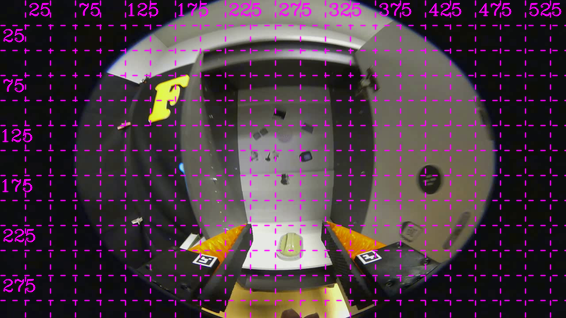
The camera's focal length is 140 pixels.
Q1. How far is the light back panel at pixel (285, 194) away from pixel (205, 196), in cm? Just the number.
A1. 31.2

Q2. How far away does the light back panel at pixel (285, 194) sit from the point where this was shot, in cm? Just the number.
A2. 53.2

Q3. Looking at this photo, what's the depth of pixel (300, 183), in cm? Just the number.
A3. 52.6

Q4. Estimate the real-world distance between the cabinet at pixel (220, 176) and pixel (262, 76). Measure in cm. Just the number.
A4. 35.2

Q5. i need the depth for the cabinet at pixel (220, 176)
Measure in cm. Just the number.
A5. 35.8

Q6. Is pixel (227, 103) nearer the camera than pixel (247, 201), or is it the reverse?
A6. pixel (227, 103)

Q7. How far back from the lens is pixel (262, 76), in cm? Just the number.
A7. 35.1

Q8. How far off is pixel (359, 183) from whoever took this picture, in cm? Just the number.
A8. 33.4

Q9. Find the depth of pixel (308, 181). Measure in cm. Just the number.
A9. 52.5

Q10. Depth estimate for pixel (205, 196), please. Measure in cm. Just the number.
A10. 27.6

